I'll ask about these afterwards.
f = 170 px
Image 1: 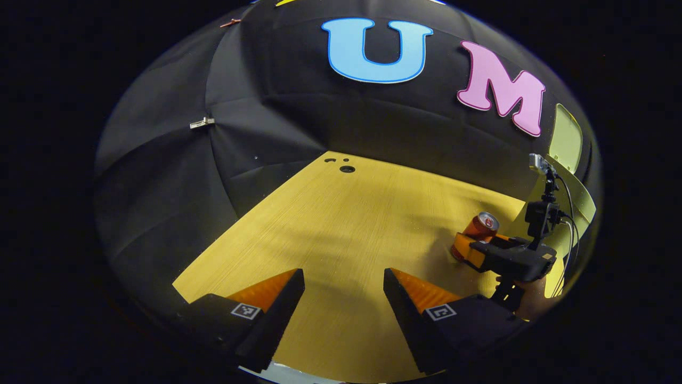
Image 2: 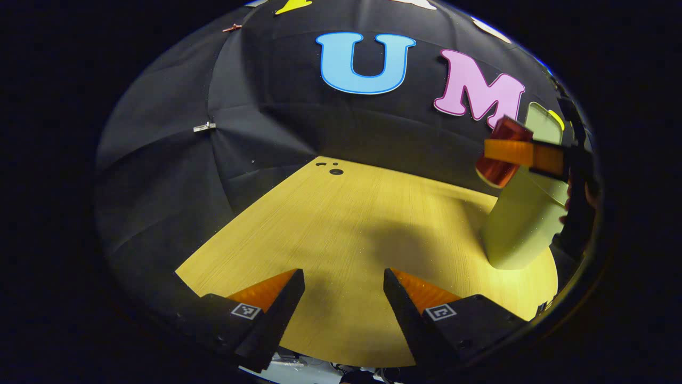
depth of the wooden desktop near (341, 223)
41.7 cm.
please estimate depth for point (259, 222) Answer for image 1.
36.3 cm.
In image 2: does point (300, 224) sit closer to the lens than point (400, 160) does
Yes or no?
Yes.
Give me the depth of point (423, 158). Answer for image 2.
58.9 cm.
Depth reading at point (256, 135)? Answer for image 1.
56.5 cm.
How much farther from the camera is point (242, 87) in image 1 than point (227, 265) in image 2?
17.1 cm.
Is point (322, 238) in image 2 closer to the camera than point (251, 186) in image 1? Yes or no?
Yes.
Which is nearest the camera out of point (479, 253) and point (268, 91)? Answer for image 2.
Point (479, 253).
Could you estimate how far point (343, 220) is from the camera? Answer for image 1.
38.9 cm.
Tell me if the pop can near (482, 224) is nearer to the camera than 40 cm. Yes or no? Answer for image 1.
Yes.
